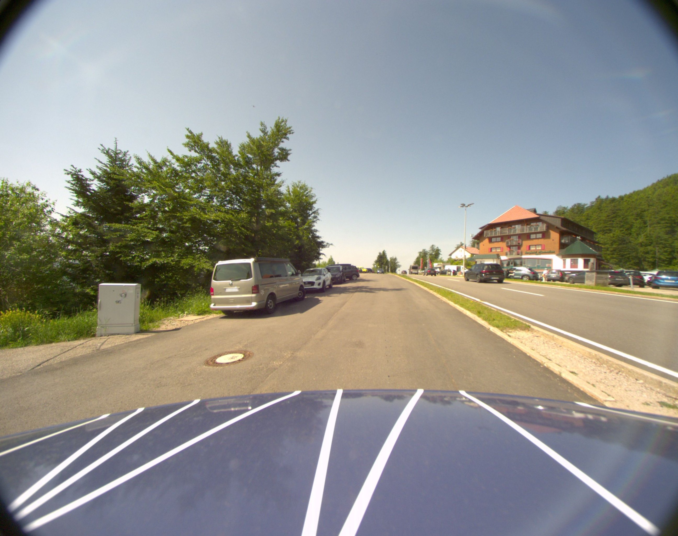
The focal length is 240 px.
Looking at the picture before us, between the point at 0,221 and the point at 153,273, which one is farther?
the point at 153,273

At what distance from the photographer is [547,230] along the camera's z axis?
2308 inches

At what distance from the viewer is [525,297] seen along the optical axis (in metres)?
11.3

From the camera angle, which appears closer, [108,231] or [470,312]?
[470,312]

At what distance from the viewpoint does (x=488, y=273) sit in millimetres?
18249

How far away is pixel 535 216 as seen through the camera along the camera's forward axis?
195 ft

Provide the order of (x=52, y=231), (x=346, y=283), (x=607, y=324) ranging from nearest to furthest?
(x=607, y=324) < (x=52, y=231) < (x=346, y=283)

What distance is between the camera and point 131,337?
20.4ft

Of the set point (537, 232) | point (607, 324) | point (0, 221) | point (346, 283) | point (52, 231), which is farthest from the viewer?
point (537, 232)

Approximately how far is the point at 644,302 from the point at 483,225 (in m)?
71.2

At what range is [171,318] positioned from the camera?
8509 mm

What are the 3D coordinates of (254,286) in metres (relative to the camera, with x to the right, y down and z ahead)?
(-2.73, 0.49, 7.61)

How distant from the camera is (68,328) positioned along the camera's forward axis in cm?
604

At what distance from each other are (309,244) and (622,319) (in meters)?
17.8

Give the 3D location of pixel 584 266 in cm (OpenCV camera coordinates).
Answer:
(5405, -86, 5265)

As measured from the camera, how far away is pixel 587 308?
8120 millimetres

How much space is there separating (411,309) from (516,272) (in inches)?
997

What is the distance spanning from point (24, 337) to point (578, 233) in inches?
3461

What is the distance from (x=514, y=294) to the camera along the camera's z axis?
12.5 metres

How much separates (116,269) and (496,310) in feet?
56.5

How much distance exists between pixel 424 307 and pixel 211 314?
761 cm

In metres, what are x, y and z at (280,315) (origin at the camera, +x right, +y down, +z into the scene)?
(-2.14, 1.62, 8.56)
